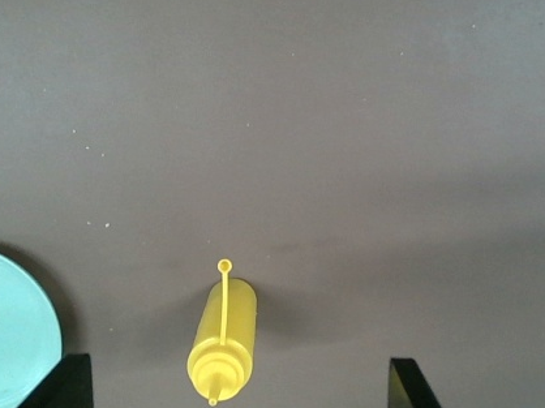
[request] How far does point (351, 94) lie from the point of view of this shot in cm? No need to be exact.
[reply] 48
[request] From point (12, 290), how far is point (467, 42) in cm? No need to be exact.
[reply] 50
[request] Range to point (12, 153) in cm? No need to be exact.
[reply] 48
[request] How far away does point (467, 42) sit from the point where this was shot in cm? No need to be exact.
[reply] 47
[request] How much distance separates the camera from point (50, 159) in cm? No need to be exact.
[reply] 48
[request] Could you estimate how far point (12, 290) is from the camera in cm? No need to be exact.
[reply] 50
